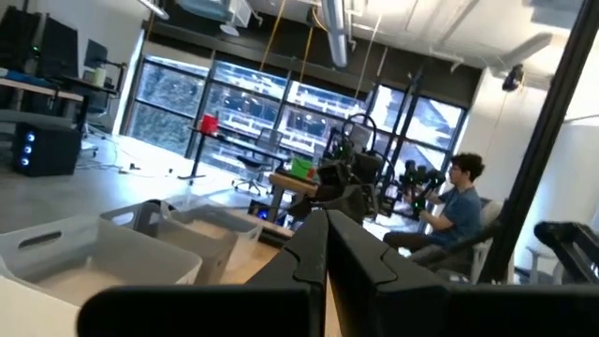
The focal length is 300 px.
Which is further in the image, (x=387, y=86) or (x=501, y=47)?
(x=387, y=86)

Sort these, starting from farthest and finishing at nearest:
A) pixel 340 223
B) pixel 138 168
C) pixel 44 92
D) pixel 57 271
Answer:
pixel 138 168 > pixel 44 92 > pixel 57 271 > pixel 340 223

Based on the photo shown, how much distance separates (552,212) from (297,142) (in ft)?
10.34

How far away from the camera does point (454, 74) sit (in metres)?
3.92

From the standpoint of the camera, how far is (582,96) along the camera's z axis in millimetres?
3114

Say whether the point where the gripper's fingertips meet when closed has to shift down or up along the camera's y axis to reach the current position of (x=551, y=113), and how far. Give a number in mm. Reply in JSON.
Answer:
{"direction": "up", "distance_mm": 145}

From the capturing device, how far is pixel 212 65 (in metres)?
4.64

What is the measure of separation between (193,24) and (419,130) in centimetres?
374.4

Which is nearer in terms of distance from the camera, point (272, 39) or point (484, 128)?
point (484, 128)

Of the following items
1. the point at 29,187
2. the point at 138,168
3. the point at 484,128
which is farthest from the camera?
the point at 138,168

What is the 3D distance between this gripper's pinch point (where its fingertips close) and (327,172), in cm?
50.6

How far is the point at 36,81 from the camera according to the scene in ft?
9.99

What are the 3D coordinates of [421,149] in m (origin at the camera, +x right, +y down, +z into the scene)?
(1.594, -0.292, 4.012)

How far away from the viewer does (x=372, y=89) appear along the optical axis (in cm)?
412.4

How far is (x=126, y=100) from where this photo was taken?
16.184 feet

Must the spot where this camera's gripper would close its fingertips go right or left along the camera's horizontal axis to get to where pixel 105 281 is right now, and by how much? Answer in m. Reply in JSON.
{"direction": "left", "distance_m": 0.294}

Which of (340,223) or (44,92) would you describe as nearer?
(340,223)

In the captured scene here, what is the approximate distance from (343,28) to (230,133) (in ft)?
7.11

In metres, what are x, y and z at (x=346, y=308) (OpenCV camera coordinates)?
(0.012, 0.035, 0.078)

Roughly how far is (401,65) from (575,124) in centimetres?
204.2

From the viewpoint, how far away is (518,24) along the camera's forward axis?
9.701ft

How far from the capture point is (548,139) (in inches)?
25.87

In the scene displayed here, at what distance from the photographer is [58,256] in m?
0.41

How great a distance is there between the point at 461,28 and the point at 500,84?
97.9 centimetres

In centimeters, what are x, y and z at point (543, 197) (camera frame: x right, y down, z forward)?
(282.1, 31.1, 349.5)

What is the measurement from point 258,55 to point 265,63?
0.16 m

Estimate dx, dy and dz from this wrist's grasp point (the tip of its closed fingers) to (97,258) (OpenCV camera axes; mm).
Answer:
(-314, 112, 339)
